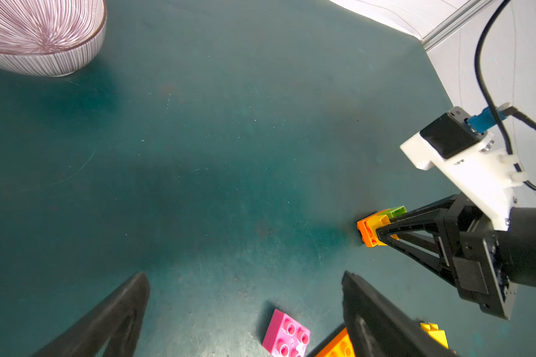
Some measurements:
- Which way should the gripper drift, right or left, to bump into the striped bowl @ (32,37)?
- Left.
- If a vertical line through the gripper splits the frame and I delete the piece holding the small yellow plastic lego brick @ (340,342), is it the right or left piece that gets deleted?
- Right.
